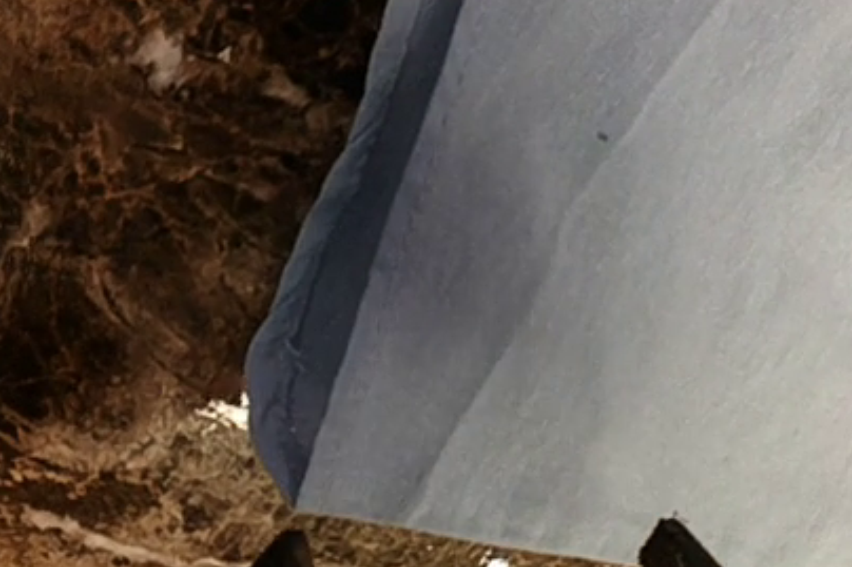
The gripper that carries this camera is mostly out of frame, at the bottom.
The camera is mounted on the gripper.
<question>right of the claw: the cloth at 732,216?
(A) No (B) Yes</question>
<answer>B</answer>
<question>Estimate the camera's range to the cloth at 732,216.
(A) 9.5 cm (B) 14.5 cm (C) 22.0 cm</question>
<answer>B</answer>
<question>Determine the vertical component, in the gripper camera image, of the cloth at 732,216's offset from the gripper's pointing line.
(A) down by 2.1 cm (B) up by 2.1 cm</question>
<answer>B</answer>
